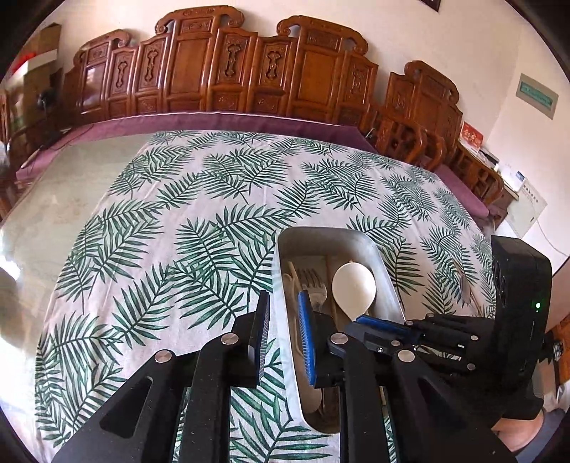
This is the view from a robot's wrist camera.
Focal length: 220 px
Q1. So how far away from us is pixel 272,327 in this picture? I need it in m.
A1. 0.218 metres

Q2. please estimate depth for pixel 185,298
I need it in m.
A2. 0.219 metres

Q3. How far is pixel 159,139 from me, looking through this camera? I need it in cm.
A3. 45.7 centimetres

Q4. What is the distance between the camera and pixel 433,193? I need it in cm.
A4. 53.7 centimetres

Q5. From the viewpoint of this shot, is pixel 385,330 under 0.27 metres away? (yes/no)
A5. yes

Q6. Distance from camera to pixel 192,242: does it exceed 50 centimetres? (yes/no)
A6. no

